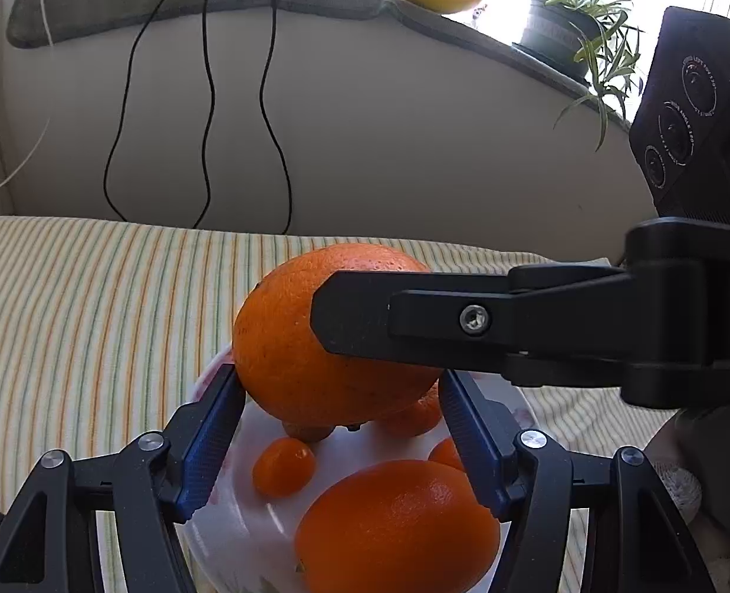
Pixel (203,547) sits 9 cm from the camera.
Given pixel (164,13) and pixel (320,191), the farther one from the lens is pixel (320,191).
The range from the camera to pixel (289,190) is 41 cm.
From the lens, pixel (304,328) is about 9 cm away.
The distance between the camera and pixel (442,447) comes out to 16 cm.
